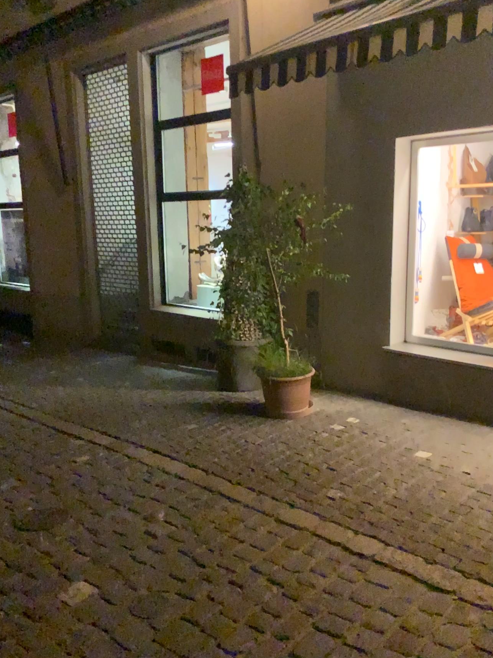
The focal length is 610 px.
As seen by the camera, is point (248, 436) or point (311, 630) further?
point (248, 436)

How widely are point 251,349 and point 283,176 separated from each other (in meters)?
1.43

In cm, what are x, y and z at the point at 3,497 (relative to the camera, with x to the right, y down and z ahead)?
(-148, 102, 373)

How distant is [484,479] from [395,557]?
1018mm

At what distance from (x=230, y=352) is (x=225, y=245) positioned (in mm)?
903

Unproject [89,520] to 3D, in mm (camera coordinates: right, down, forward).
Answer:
(-873, 1064, 3426)

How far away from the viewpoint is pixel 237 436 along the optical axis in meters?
4.64

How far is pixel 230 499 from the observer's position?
365 cm

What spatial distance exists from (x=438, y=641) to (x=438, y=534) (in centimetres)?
80

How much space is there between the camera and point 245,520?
3.39 meters

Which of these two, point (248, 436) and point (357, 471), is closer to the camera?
point (357, 471)

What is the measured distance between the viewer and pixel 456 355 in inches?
192

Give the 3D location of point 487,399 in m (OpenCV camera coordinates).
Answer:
(1.83, 0.53, 4.67)

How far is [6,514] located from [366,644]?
2.15 m

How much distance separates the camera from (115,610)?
2.63 m

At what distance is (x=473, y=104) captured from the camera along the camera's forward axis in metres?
4.51

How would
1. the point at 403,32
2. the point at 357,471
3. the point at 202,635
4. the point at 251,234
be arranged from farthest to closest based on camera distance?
1. the point at 251,234
2. the point at 357,471
3. the point at 403,32
4. the point at 202,635

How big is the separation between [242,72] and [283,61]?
1.45 ft

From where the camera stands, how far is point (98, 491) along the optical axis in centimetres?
380

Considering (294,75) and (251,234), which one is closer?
(294,75)

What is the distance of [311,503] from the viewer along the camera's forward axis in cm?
355

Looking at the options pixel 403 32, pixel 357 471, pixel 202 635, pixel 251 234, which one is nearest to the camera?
pixel 202 635

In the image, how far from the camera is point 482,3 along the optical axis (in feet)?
10.4
